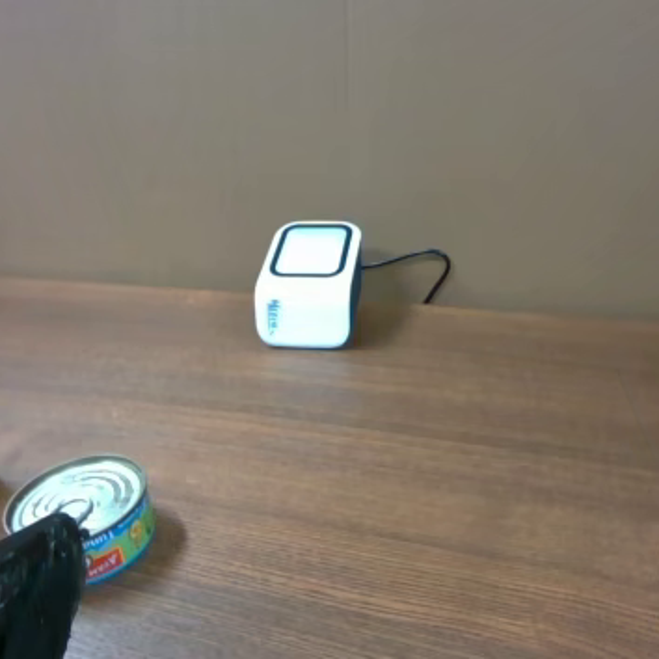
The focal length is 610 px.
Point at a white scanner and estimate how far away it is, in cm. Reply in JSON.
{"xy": [308, 285], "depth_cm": 54.7}
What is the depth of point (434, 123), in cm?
58.1
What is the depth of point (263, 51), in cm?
59.1
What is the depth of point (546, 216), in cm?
59.1
